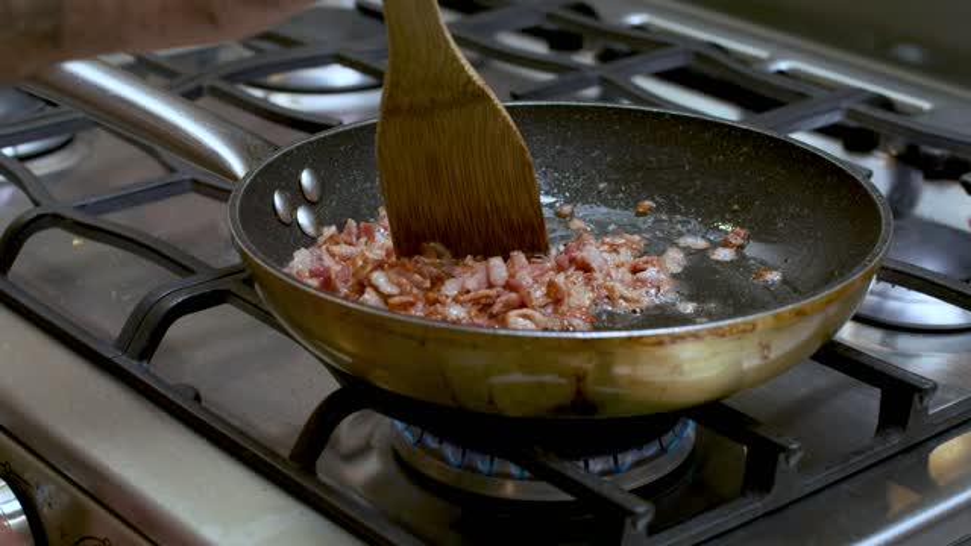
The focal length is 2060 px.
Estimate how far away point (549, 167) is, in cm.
95.5
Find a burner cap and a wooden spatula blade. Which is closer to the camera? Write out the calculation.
Burner cap: at (519, 480), depth: about 75.6 cm
Wooden spatula blade: at (458, 181), depth: about 85.6 cm
Compare the depths: 75.6 < 85.6
Answer: burner cap
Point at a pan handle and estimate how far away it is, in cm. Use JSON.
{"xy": [152, 116], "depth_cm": 90.0}
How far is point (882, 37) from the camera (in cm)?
114.0
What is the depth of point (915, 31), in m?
1.12
